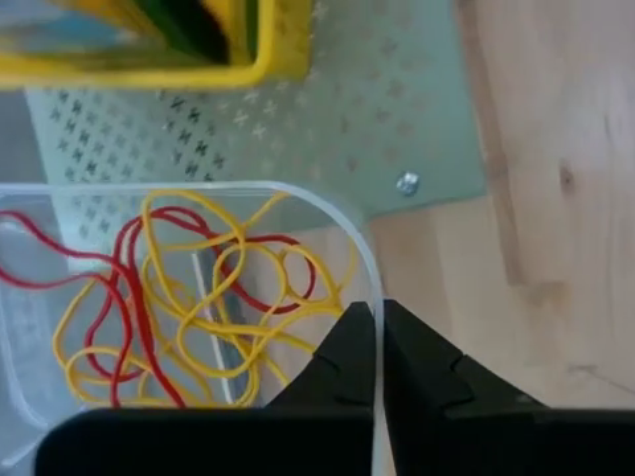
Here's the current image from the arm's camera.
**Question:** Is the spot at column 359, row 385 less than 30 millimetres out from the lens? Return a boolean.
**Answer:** false

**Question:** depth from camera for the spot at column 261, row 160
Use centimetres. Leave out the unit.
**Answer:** 19.4

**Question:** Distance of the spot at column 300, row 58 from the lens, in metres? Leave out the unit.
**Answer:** 0.171

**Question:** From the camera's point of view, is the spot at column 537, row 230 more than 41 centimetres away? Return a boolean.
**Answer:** false

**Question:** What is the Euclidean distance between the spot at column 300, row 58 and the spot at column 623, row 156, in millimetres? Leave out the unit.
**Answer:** 222

